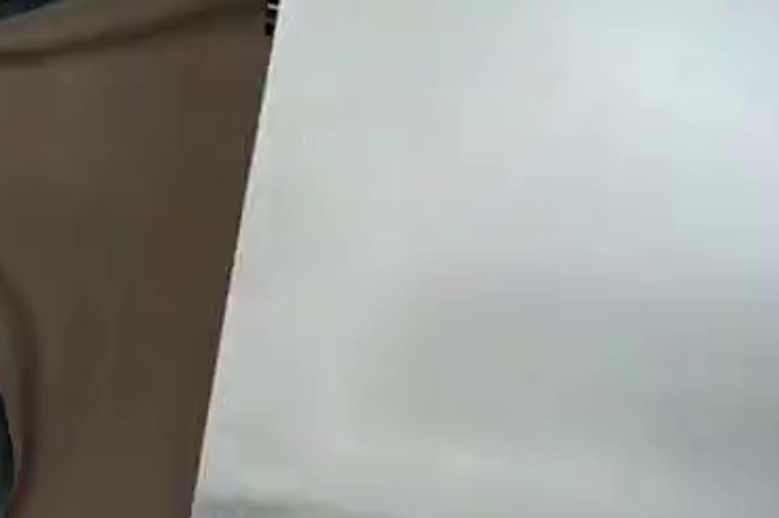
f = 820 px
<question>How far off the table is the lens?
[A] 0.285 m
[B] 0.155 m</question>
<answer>[B]</answer>
